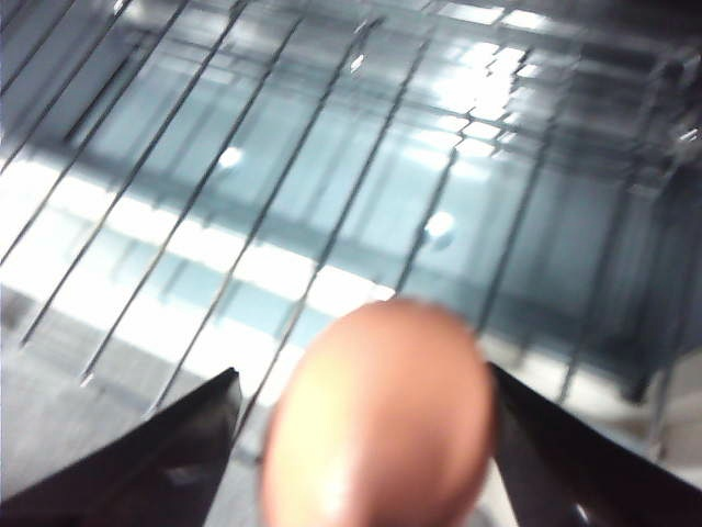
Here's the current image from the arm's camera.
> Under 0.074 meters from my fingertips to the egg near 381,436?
Yes
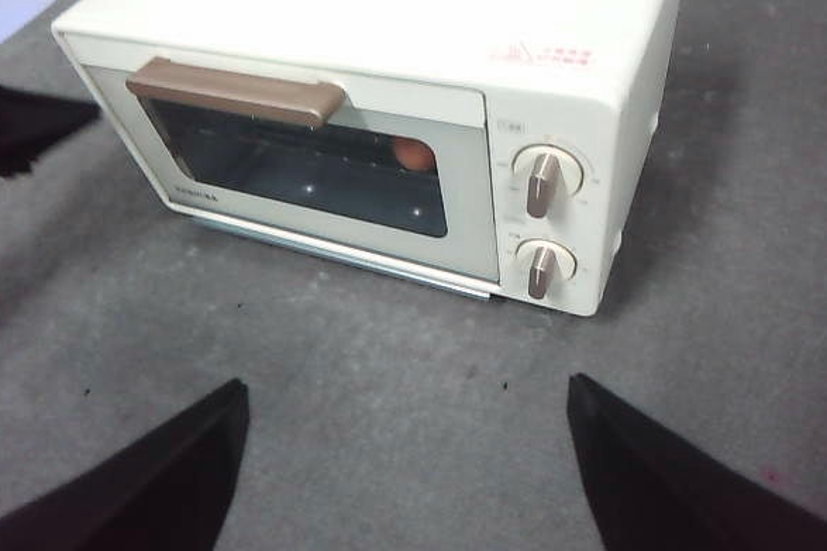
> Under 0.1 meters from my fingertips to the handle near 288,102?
No
